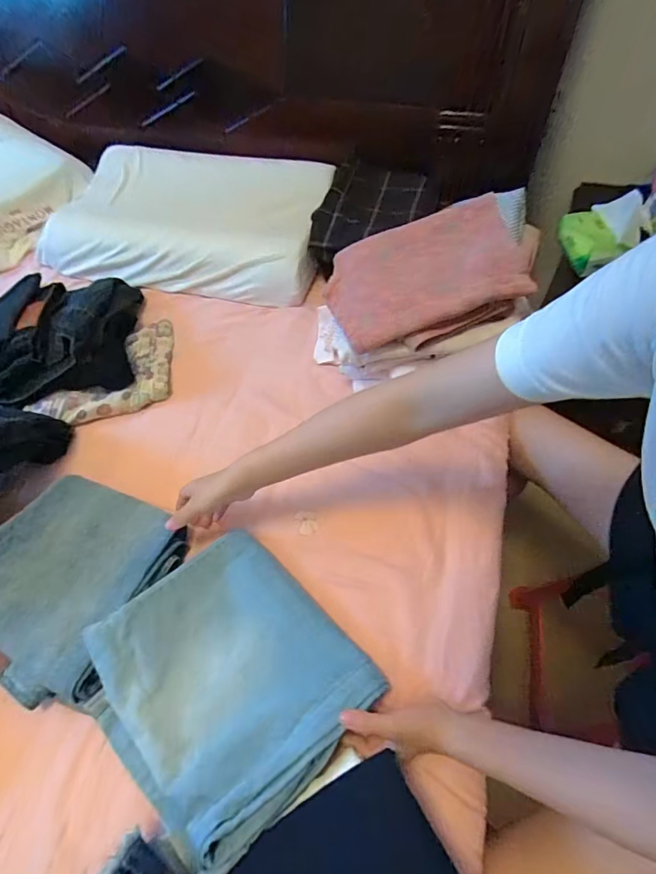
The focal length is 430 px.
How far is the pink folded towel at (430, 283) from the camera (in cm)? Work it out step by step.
Edge pixels: (333, 318), (520, 246)
True span ≈ 30.3 cm
Span in the image = √((520 - 333)² + (318 - 246)²) = 200 px
Distance = focal length × true span / span in the image = 430 × 30.3 / 200 = 65.1 cm
